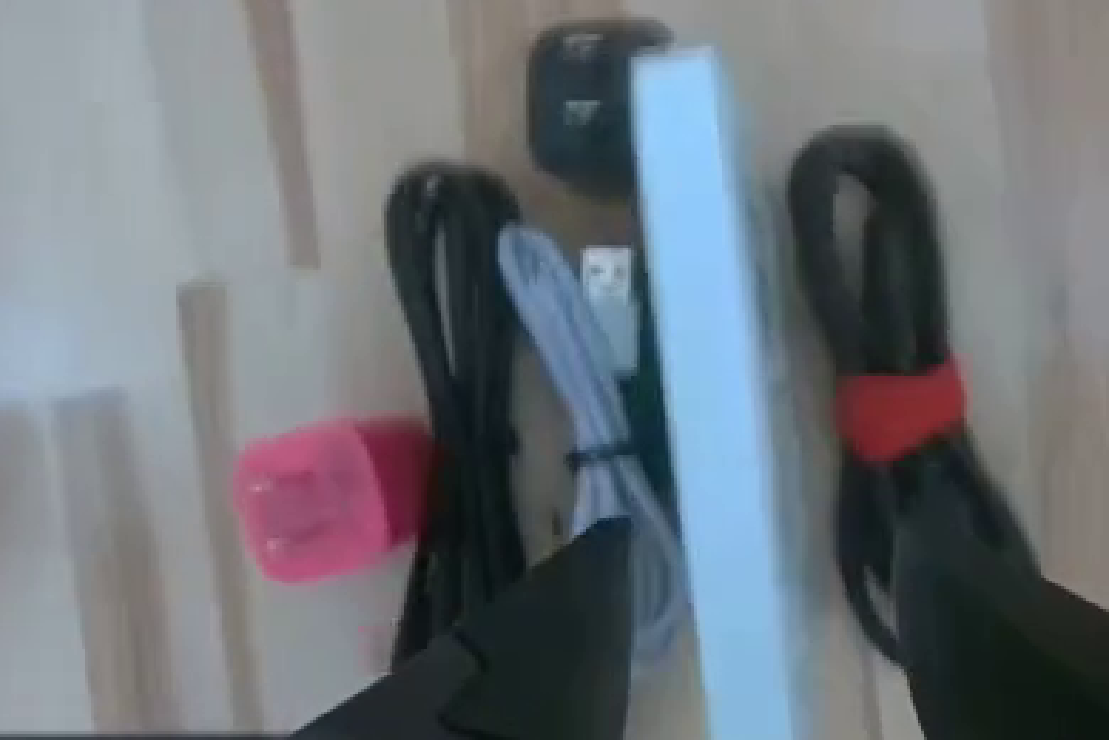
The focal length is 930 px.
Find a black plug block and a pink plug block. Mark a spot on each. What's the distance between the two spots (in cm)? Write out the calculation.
Black plug block: pixel (578, 75), depth ≈ 19.9 cm
Pink plug block: pixel (331, 476), depth ≈ 21.1 cm
Difference in the image plane ≈ 10.5 cm
Depth difference = 21.1 - 19.9 = 1.2 cm
Straight-line distance = √(difference in the image plane² + depth difference²) = √(10.5² + 1.2²) = 10.6 cm
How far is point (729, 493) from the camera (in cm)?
15.1
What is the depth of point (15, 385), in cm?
26.4
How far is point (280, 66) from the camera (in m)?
0.25
